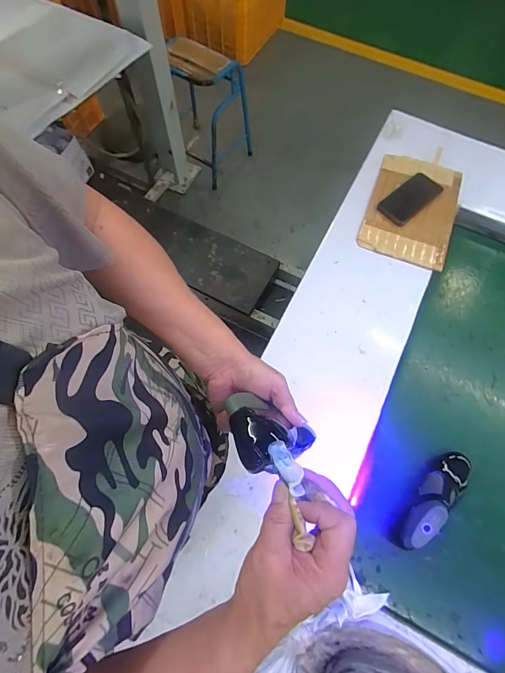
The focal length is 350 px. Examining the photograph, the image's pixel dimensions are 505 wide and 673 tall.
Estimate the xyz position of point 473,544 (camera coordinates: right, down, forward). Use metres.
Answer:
(0.398, 0.375, 0.629)

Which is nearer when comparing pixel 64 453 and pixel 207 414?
pixel 64 453

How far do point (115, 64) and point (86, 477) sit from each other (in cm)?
144.2

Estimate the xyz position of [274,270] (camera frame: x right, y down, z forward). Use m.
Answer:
(0.083, -0.253, 1.334)

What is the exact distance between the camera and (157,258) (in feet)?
1.357

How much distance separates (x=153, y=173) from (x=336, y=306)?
1.800 m

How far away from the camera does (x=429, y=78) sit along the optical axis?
2232 mm

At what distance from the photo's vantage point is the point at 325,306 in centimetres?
73.1

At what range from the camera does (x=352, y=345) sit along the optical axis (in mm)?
704

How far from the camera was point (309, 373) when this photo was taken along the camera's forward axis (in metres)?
0.674

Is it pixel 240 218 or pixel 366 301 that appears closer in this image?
pixel 366 301

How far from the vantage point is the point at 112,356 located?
0.784ft

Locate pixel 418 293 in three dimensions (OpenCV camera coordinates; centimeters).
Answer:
(35.8, -9.3, 75.1)

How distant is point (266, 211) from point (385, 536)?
1.753 meters

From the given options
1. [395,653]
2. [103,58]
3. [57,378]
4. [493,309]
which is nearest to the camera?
[57,378]

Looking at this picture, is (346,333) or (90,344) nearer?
(90,344)

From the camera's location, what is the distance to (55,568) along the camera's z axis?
195 mm

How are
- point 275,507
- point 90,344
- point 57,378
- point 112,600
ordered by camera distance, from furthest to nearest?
1. point 275,507
2. point 112,600
3. point 90,344
4. point 57,378

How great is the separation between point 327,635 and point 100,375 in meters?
0.543

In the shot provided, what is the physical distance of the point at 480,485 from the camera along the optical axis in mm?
651

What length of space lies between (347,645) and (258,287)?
1015mm

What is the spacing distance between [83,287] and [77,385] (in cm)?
7.0

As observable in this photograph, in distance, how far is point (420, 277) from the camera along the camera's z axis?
2.510 feet
